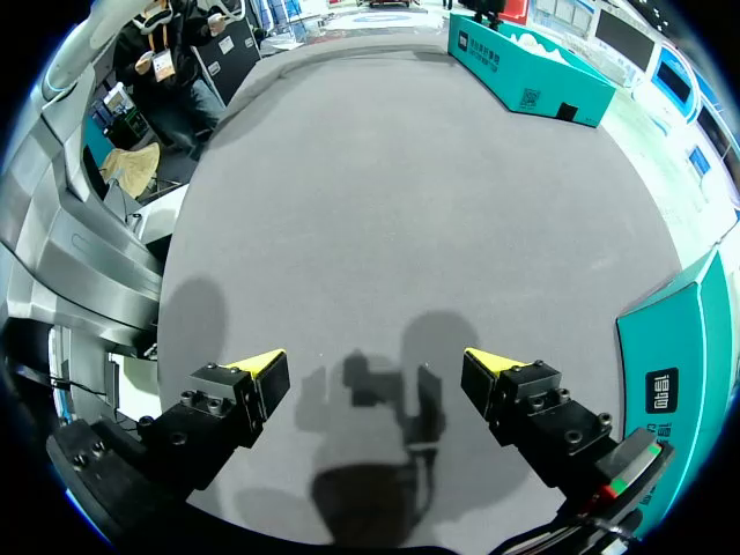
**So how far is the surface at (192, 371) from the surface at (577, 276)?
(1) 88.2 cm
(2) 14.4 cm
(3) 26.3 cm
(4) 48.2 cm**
4

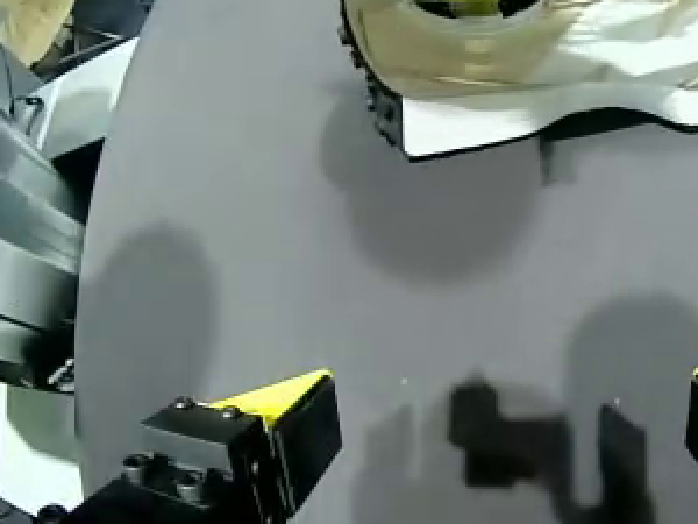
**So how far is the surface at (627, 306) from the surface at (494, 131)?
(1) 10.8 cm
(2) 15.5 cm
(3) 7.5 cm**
1

